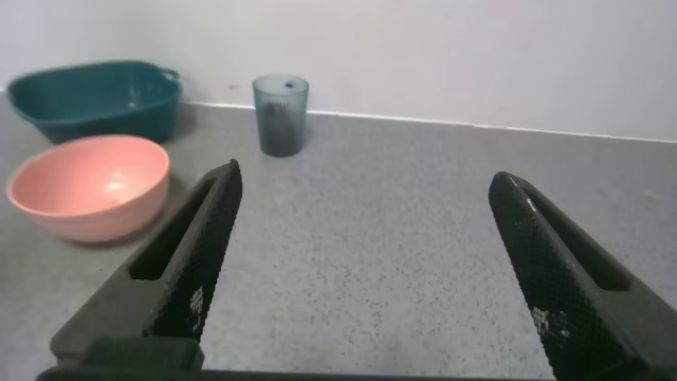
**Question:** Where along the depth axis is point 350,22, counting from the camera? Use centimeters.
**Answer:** 59.7 cm

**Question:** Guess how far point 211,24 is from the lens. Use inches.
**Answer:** 23.4 in

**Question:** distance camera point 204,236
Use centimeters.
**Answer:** 8.9 cm

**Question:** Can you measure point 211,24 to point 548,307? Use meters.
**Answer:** 0.660 m

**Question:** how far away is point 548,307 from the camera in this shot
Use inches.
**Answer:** 3.5 in

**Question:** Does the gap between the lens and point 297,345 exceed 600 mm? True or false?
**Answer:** false

